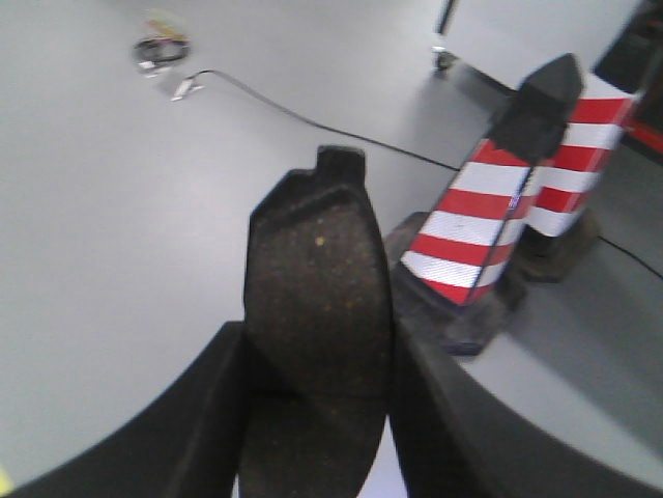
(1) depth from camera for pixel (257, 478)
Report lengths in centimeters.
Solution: I'd say 13.7 centimeters.
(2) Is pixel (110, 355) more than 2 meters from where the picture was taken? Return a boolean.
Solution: false
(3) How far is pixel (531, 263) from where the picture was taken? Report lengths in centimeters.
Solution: Looks like 145.5 centimeters.
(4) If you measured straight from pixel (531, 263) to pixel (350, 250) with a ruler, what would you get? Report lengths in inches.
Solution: Roughly 57.2 inches.
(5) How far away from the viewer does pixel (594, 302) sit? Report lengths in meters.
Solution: 1.444 meters.
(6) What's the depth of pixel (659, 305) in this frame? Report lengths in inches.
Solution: Around 42.4 inches.
